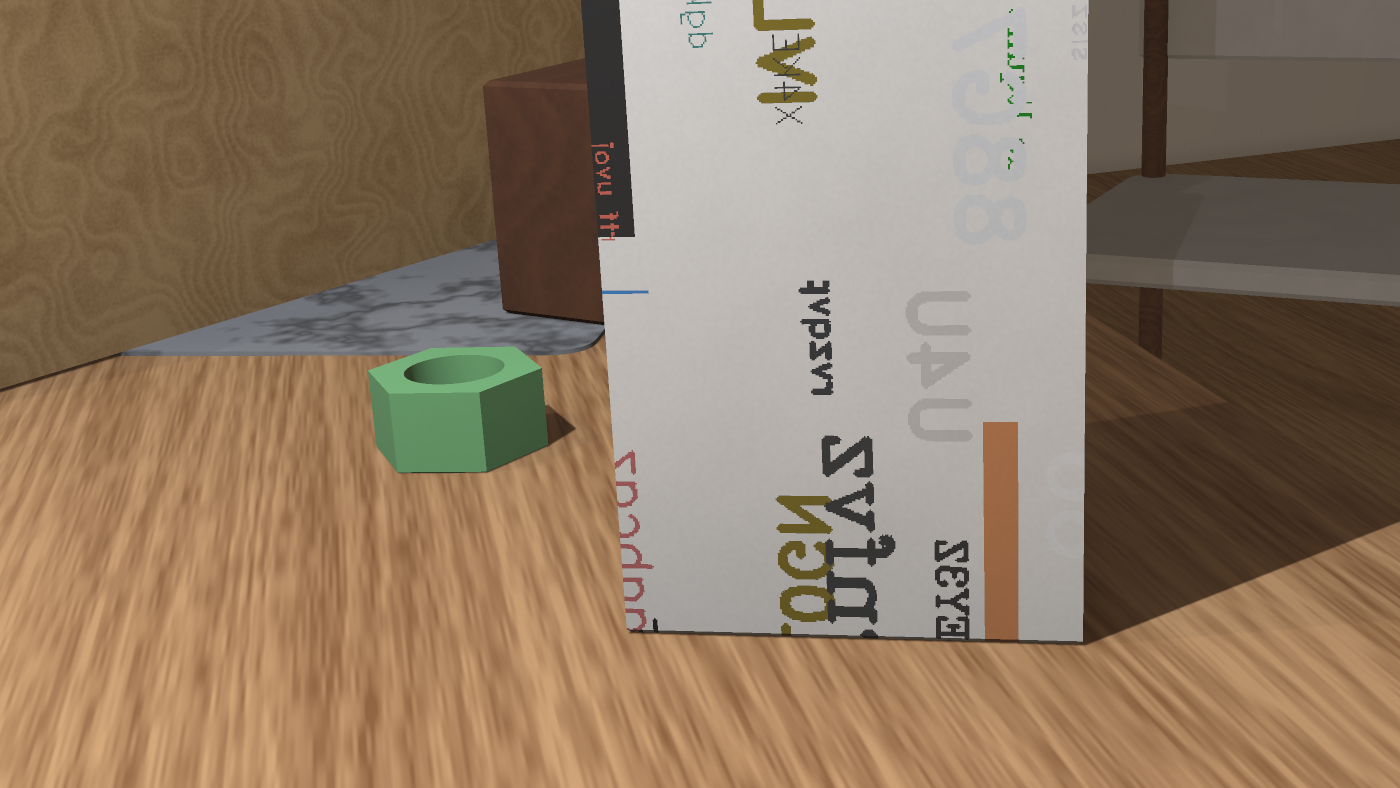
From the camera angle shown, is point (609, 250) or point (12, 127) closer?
point (609, 250)

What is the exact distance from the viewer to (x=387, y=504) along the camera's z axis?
1.175ft

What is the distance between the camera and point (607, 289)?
279mm

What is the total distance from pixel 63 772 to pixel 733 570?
0.335ft

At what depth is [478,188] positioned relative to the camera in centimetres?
56.4

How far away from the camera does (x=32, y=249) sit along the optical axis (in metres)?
0.447

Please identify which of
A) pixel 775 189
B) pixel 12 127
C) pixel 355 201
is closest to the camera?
pixel 775 189

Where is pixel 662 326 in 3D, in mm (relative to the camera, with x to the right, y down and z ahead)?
(-6, -10, 279)

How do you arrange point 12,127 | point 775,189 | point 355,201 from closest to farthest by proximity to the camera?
point 775,189, point 12,127, point 355,201

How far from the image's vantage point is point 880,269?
270mm

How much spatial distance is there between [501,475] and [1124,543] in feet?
0.407

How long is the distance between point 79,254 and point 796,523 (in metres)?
0.246

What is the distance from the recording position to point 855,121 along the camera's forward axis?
0.867 feet

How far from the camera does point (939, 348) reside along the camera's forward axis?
27.2 cm

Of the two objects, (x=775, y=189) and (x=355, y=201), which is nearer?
(x=775, y=189)

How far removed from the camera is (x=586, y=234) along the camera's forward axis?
1.520ft

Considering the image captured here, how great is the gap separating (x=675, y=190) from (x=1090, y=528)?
0.347 ft

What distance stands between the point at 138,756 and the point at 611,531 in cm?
10.1

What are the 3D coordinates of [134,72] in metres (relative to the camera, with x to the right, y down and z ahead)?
(-0.141, -0.080, 0.462)

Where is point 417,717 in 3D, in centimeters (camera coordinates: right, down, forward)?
(-4.1, 4.7, 27.2)

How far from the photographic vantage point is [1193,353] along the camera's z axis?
3.065 meters

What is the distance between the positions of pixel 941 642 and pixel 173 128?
0.275m
